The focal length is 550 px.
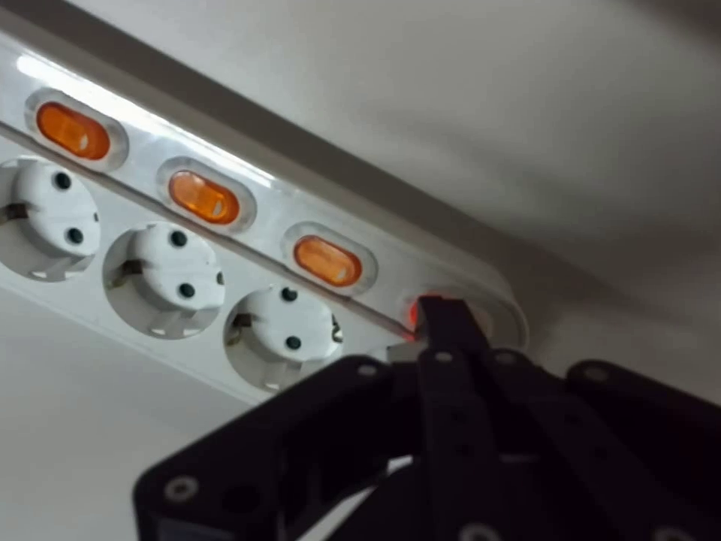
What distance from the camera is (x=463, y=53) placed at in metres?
0.183

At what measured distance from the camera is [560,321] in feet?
0.710

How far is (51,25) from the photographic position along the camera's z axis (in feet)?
0.602

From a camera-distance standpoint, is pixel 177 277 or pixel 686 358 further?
pixel 686 358

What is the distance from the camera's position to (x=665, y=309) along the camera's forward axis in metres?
0.213

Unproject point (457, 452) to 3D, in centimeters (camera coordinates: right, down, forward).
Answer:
(1.5, 2.9, 8.9)

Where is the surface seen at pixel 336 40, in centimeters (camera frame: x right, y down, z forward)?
(-0.8, -7.6, 18.3)

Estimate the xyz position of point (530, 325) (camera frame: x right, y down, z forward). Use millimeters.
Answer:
(66, 22, 217)

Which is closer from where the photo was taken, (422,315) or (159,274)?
(422,315)

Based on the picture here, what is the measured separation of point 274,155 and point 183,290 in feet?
0.192

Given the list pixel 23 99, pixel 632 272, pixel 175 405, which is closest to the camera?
pixel 23 99

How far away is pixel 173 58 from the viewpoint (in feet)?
0.609

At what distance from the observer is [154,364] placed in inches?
9.07

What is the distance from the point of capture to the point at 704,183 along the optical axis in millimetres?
196

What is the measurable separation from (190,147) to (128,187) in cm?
2.4

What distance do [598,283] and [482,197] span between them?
5.6 centimetres

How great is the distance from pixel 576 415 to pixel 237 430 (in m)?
0.061

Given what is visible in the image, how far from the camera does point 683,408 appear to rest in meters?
0.111

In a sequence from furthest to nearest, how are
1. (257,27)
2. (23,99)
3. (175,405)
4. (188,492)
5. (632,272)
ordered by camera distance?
(175,405)
(632,272)
(257,27)
(23,99)
(188,492)

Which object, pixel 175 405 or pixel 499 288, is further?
pixel 175 405

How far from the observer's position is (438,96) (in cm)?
18.8

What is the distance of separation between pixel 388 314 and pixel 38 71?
126 millimetres

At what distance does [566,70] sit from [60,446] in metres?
0.260
